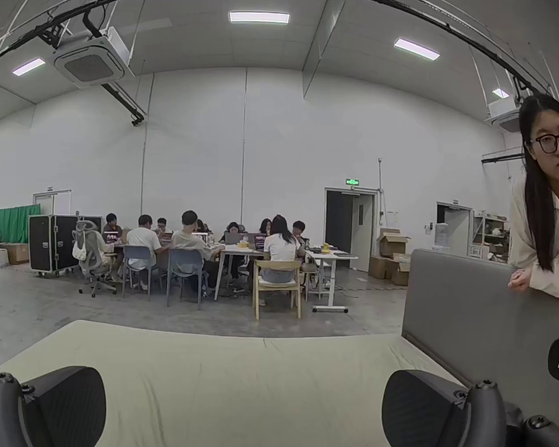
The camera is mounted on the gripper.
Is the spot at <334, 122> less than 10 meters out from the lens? yep
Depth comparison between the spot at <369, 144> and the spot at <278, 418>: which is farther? the spot at <369, 144>
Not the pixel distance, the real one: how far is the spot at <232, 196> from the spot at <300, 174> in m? 1.52 meters
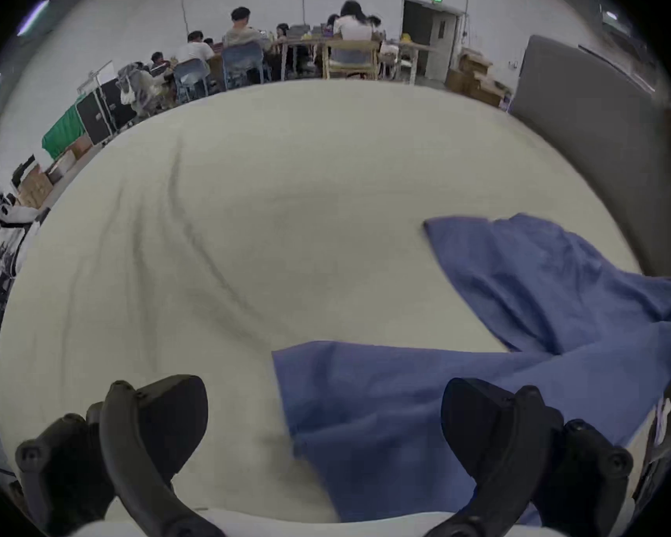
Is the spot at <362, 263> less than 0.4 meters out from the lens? yep
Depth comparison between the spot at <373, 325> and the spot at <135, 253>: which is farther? the spot at <135, 253>
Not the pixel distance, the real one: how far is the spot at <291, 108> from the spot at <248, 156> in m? 0.19 meters
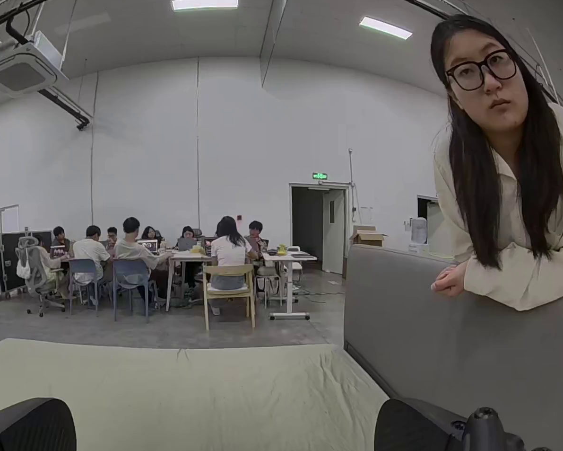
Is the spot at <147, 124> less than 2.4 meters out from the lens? nope
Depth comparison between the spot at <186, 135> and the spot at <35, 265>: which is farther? the spot at <186, 135>
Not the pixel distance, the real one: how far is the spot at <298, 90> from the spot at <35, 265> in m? 5.90 meters
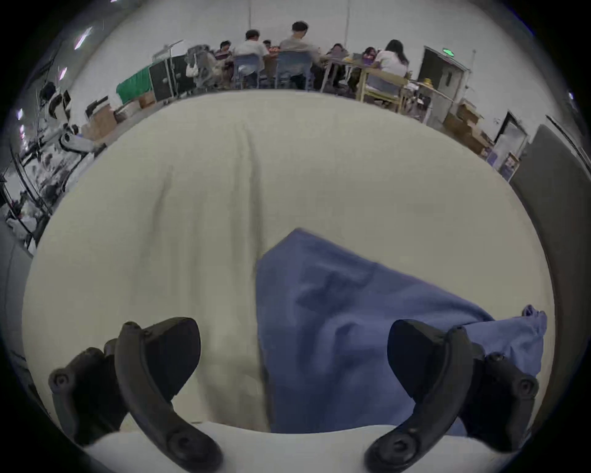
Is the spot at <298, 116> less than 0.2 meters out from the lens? nope
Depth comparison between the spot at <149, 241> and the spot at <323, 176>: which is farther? the spot at <323, 176>
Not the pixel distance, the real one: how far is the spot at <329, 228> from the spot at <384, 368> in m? 0.13 meters
